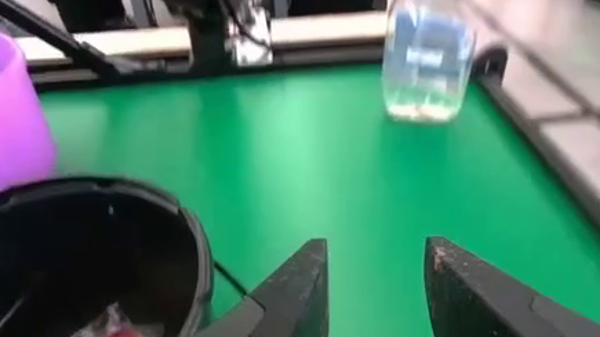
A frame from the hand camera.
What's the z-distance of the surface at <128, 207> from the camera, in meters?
Approx. 0.289 meters.

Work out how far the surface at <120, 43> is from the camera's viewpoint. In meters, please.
Approx. 0.726 meters.

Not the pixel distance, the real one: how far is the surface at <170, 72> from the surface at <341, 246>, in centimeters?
Approx. 37.7 centimeters.

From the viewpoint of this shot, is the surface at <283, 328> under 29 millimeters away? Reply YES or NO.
NO.

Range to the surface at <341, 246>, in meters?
Approx. 0.406 meters.

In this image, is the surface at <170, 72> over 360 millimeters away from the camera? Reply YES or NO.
YES.

